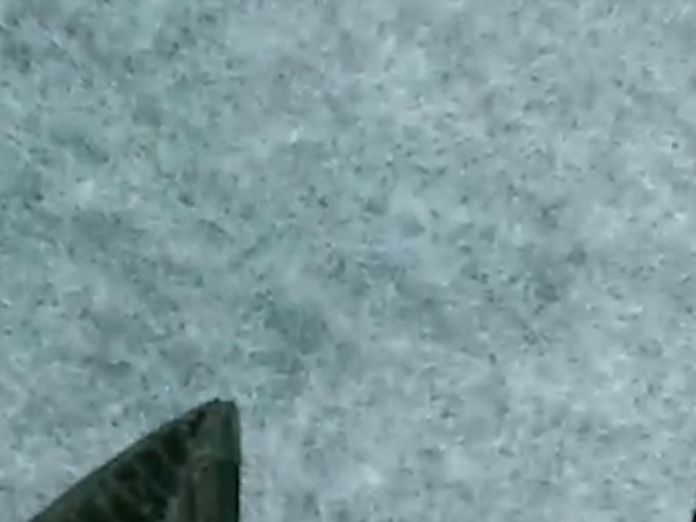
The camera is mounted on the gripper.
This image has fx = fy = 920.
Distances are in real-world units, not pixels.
Prompt: Tell me the distance between the spot at (76, 64) and the spot at (603, 412).
Response: Around 10.9 cm.

Prompt: camera to the spot at (627, 427) distance pls
Response: Around 16.1 cm.

Prompt: Need depth of the spot at (603, 412) from the camera.
Response: Around 16.1 cm.

Prompt: Compute the depth of the spot at (141, 172) in camera coordinates.
Response: Around 15.9 cm.

Prompt: What's the camera's distance to the spot at (76, 64)?
Response: Around 15.9 cm.

Prompt: the spot at (641, 43) further than 20 cm from cam
Answer yes or no.
Response: No.

Prompt: For this image, determine the depth of the spot at (578, 237).
Response: Around 16.2 cm.

Prompt: Distance between the spot at (627, 427) and the spot at (586, 133) please
Response: Around 5.1 cm.

